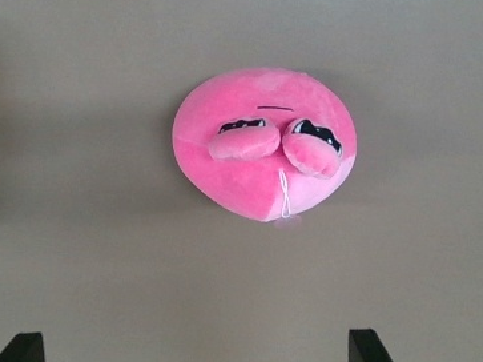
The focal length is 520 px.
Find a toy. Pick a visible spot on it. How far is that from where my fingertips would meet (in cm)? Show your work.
Where the fingertips would meet: pixel (196, 340), depth ≈ 16.4 cm
Toy: pixel (264, 140), depth ≈ 42.7 cm
Ahead = object depth - fingertip depth = 42.7 - 16.4 = 26.3 cm
Right of the fingertips ≈ 3.8 cm
Down from the fingertips ≈ -7.0 cm
Total distance = √(ahead² + right² + down²) = √(26.3² + 3.8² + (-7.0)²) = 27.5 cm
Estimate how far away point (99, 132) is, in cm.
61.7
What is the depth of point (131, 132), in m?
0.61
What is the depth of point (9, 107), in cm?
61.5
